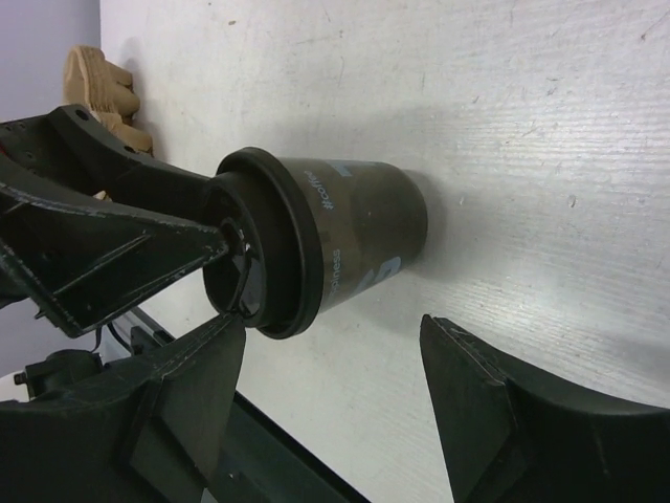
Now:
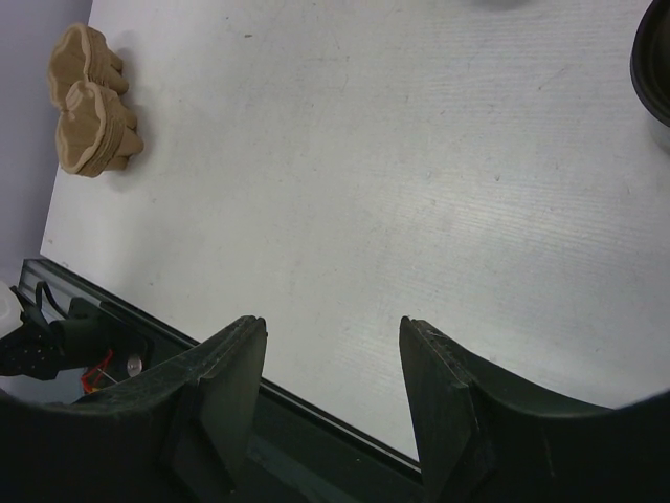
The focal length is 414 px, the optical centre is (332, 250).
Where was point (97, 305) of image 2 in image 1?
[151, 335]
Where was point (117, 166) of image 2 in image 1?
hidden
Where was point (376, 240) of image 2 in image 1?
[401, 290]
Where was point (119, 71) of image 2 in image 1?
[129, 87]
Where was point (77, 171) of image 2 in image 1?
hidden
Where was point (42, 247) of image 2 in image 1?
hidden
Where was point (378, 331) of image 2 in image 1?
[415, 413]
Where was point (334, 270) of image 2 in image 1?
[356, 326]
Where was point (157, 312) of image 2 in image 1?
hidden
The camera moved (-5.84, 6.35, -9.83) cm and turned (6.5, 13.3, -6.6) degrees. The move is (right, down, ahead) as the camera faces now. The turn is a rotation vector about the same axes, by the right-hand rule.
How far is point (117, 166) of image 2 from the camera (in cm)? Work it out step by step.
In image 1: hidden, so can't triangulate
Estimated depth ≈ 55.4 cm
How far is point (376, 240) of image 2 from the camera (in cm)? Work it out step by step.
In image 1: (401, 290)
Lens distortion: small
Without the rotation = (401, 290) rotated by (-6.5, -13.3, 6.6) degrees = (297, 340)
Shift in y = 340 - 240 = 100 px
Pixels from centre = 340 - 250 = 90 px
Depth = (focal length · move down - pixels from centre · move ahead) / shift = (414 · 6.35 - 90 · (-9.83)) / 100 = (2628.9 - (-884.7)) / 100 = 3513.6 / 100 = 35.1 cm
